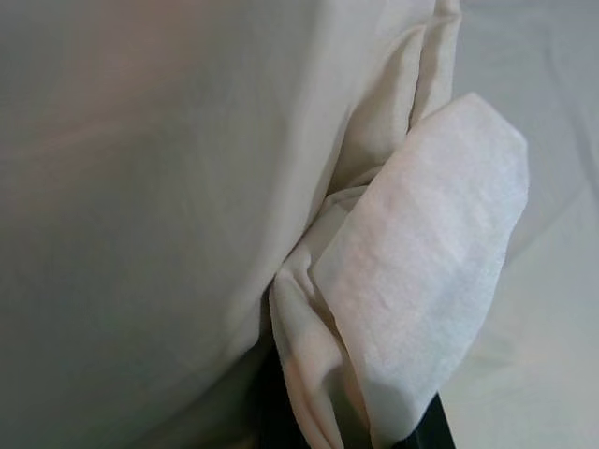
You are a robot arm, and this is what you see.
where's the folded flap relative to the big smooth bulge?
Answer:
next to it, on its right
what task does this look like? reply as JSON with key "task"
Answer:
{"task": "handling a piece of pale fabric"}
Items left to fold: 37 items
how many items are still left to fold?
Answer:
37 items
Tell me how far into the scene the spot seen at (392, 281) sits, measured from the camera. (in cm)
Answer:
6.1 cm
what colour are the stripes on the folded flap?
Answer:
no stripes, it's plain off-white
